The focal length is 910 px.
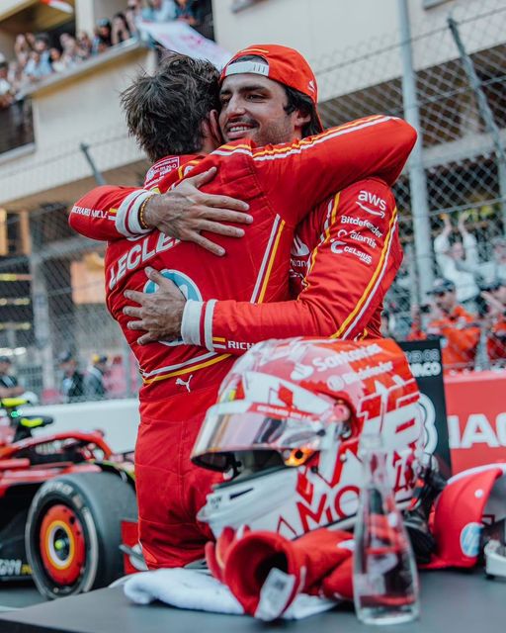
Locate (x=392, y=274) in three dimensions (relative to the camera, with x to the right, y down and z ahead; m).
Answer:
(0.27, -0.08, 1.74)

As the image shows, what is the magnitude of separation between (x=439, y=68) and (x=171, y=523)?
19.5 feet

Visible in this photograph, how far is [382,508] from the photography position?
4.22ft

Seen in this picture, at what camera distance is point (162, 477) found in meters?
1.76

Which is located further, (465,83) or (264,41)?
(264,41)

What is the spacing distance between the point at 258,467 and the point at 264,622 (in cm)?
25

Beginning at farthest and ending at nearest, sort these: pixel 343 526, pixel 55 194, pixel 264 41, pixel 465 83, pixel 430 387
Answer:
pixel 55 194 → pixel 264 41 → pixel 465 83 → pixel 430 387 → pixel 343 526

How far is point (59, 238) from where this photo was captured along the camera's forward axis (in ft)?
45.4

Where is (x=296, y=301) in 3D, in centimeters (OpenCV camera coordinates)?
(8, -3, 164)

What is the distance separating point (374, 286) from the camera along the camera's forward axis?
5.42 feet

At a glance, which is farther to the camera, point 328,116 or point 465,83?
point 328,116

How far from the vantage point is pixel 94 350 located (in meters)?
8.17

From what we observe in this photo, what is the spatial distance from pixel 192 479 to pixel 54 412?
5.82 m

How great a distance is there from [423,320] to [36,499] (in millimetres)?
2486

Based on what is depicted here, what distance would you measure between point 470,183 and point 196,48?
15.9 feet

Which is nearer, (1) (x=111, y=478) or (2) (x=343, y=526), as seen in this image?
(2) (x=343, y=526)

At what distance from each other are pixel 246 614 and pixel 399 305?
474 cm

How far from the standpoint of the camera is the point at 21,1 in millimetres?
16484

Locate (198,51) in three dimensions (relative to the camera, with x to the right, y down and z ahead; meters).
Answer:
(-0.59, -2.84, 9.80)

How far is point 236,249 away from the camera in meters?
1.75

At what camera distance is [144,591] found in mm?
1480

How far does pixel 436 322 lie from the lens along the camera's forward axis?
17.9 feet

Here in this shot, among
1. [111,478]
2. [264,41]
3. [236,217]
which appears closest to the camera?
[236,217]
